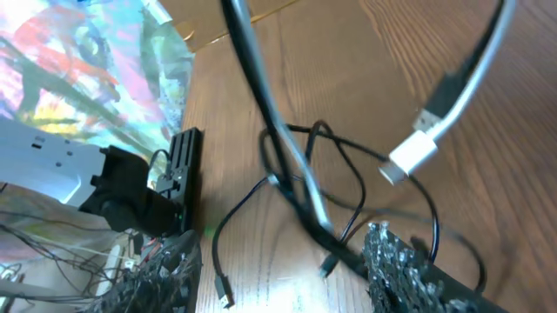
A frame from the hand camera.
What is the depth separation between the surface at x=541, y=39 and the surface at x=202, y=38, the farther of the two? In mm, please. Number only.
440
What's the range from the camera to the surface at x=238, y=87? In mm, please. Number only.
630
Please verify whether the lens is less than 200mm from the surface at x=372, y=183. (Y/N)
N.
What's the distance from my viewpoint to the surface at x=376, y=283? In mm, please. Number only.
83
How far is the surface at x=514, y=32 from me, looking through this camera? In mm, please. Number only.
403
